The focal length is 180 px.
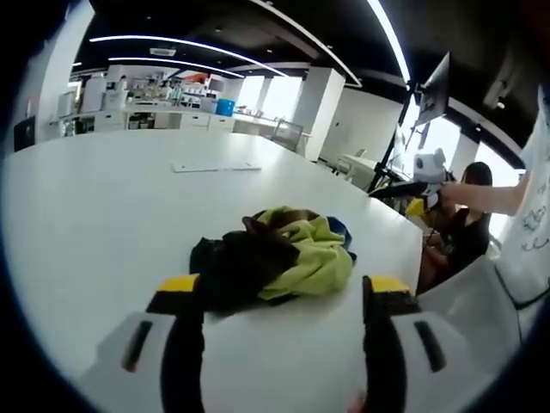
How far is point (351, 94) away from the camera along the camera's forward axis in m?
4.24

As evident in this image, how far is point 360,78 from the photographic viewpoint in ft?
11.94

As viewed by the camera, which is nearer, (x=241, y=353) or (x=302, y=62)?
(x=241, y=353)

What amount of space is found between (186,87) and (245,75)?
249.9 cm

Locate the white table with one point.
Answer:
[103, 215]

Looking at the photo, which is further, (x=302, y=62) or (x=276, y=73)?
(x=276, y=73)

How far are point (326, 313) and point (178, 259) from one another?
0.693ft

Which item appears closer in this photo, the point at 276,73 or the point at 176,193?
the point at 176,193

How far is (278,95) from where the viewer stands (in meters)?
5.30

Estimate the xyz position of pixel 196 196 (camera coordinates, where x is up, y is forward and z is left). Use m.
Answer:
(0.013, 0.347, 0.178)

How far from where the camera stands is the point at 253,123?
2.88m

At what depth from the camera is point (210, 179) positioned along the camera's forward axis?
0.43 meters

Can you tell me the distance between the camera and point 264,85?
559.6 cm

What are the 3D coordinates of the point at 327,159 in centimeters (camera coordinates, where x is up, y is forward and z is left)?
(126.3, 508.9, -134.7)

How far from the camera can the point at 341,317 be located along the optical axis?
0.657 feet

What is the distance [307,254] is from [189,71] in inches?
278.35

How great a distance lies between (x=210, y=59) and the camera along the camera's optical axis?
461.6 cm

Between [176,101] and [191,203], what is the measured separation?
6.38 m
